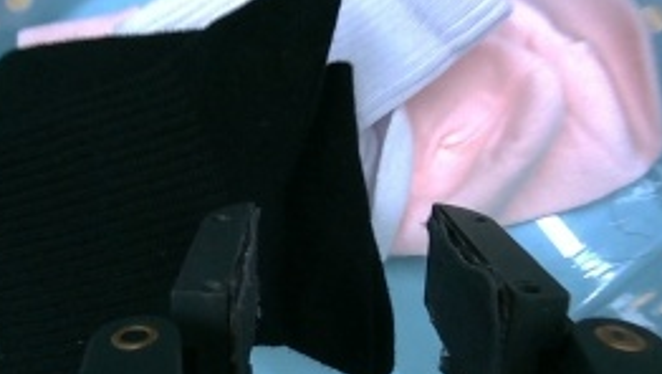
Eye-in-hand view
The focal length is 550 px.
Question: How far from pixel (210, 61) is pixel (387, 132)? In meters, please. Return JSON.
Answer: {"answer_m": 0.054}

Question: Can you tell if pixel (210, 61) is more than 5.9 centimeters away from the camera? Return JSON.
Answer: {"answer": true}

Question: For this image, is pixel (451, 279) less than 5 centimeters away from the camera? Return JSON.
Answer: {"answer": false}

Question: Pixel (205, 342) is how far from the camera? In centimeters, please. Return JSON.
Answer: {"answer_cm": 7.1}

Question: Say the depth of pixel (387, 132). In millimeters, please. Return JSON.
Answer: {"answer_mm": 162}

